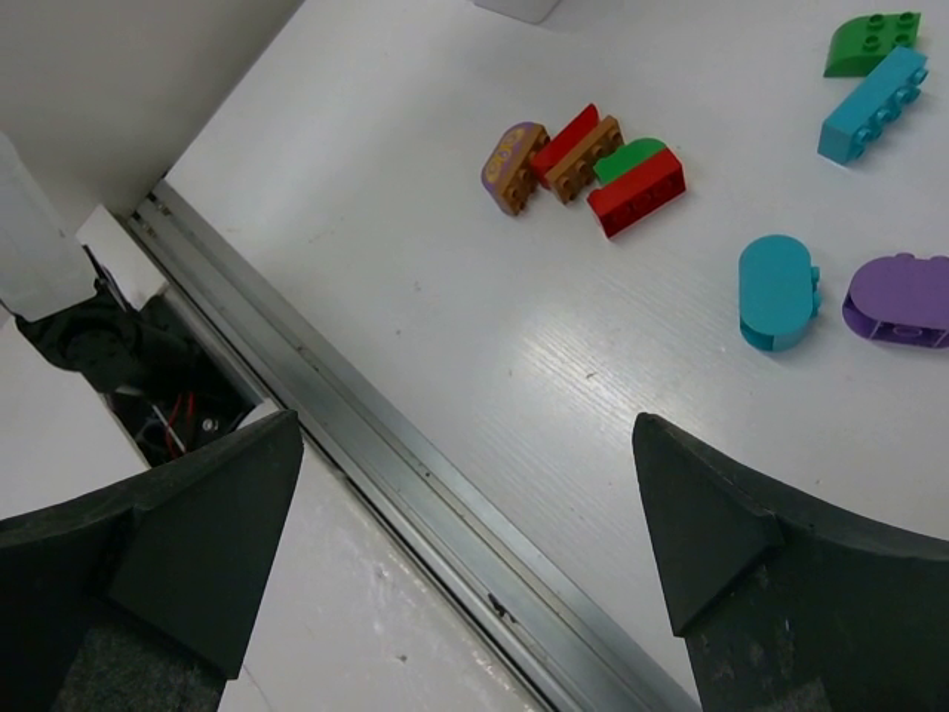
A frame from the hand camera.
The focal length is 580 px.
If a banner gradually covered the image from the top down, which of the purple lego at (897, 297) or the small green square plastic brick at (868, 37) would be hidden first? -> The small green square plastic brick.
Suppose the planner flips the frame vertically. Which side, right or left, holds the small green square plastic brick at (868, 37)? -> Right.
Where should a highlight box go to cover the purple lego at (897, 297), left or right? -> Right.
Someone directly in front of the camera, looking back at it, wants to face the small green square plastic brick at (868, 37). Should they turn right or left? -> Left.
